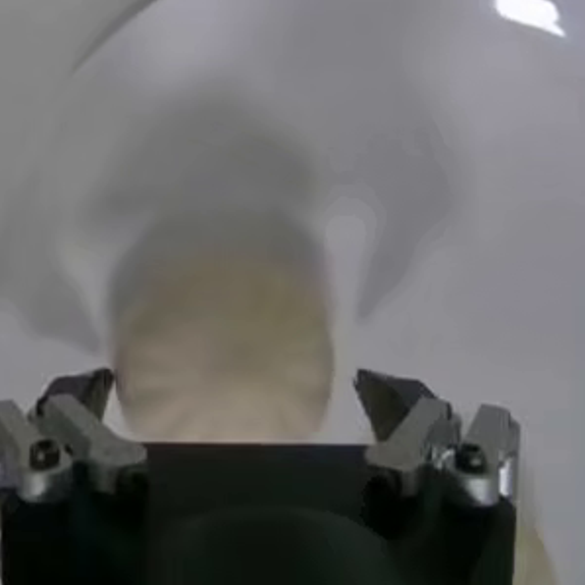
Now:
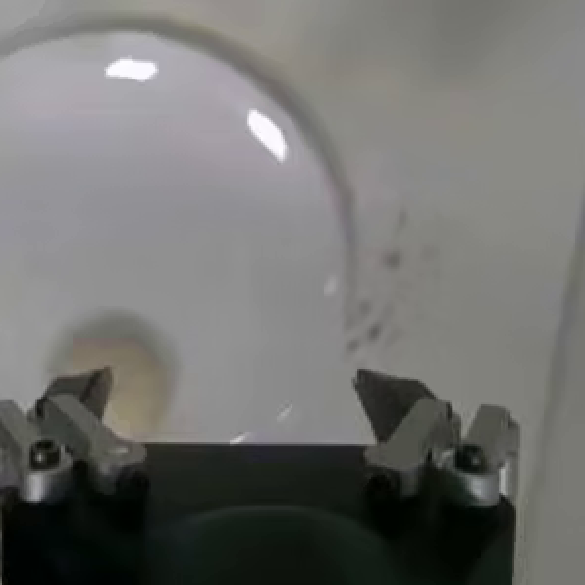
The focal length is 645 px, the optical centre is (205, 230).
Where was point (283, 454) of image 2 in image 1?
on the gripper
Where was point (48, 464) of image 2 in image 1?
on the gripper
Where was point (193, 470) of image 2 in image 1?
on the gripper
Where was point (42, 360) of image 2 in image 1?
hidden
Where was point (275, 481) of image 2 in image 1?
on the gripper
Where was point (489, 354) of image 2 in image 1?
out of view
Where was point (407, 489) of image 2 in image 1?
on the gripper
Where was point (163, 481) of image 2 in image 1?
on the gripper
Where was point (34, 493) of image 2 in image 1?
on the gripper
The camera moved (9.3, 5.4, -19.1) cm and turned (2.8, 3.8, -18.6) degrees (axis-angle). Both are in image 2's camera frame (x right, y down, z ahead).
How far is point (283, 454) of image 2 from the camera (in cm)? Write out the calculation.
In image 1: it moves with the camera, so can't triangulate
Depth: about 16.1 cm
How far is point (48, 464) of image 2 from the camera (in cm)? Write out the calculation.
In image 1: it moves with the camera, so can't triangulate
Depth: about 14.4 cm
